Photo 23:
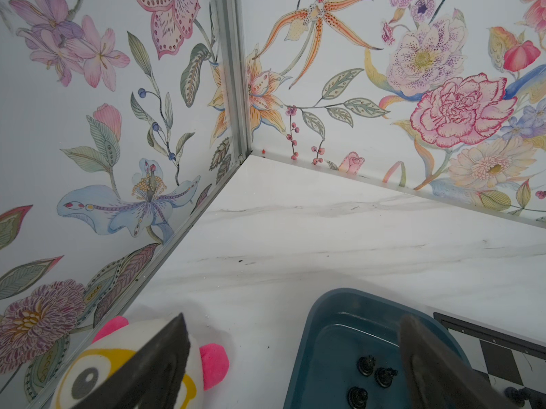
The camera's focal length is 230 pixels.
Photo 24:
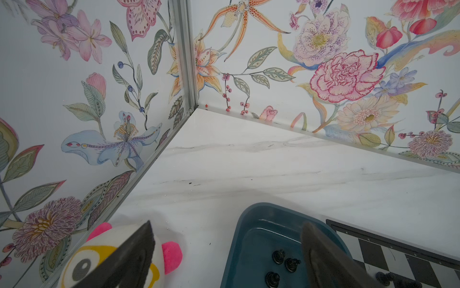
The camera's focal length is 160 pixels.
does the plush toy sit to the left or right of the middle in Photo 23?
Left.

